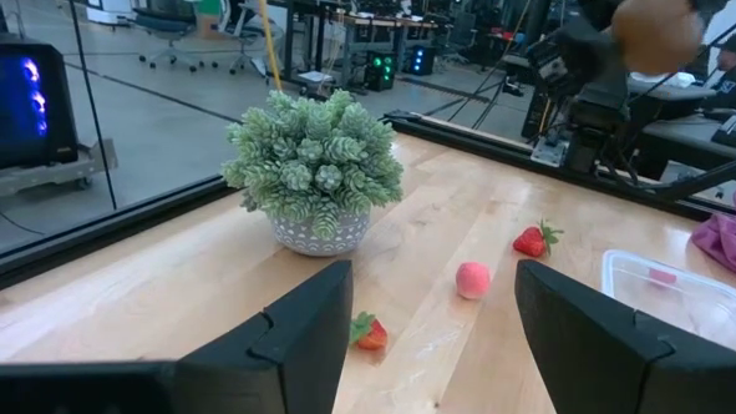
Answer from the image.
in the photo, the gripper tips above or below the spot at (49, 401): Above
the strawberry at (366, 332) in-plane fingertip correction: Left 0.035 m and down 0.120 m
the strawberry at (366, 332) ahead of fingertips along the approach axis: 0.138 m
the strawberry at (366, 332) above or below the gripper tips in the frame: Below
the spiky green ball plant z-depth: 0.314 m
